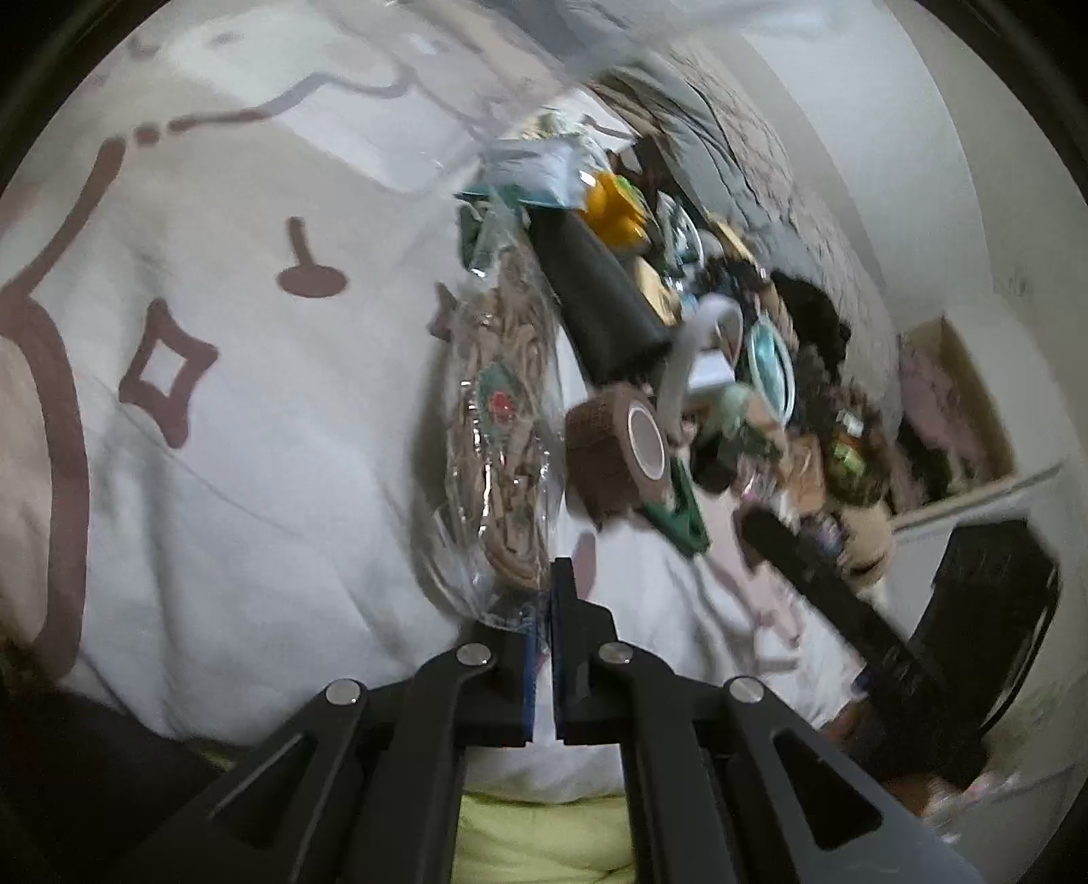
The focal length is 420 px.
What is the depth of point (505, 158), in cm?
19.9
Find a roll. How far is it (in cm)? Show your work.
Location: (617, 455)
Endpoints: (594, 396), (633, 507)
Size in the image = sqrt((633 - 594)**2 + (507 - 396)**2) = 118 px
Physical size ~ 4.4 cm
Distance from the camera = focal length * physical size / size in the image = 420 * 4.4 / 118 = 15.7 cm
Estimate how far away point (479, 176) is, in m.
0.199
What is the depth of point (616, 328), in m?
0.187
